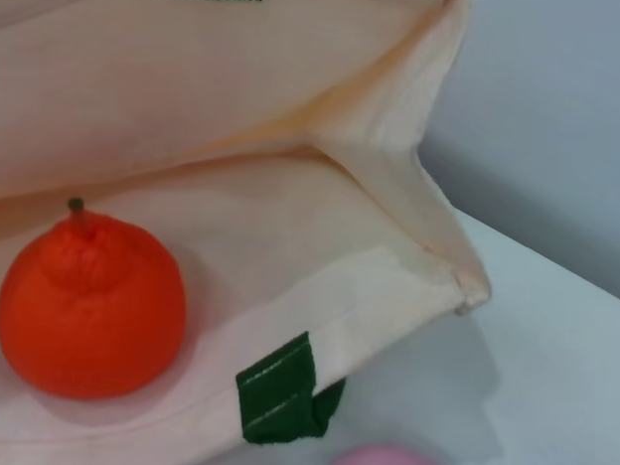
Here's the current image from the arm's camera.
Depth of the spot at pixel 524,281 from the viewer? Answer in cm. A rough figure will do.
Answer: Close to 38 cm.
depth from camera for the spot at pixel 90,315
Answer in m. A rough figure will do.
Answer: Close to 0.28 m.
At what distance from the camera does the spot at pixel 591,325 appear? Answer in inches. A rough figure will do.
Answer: Somewhere near 14 in.
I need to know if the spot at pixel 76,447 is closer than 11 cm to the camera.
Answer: No.
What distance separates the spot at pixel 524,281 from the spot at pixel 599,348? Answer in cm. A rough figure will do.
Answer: My estimate is 6 cm.
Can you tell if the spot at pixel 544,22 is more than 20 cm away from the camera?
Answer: Yes.
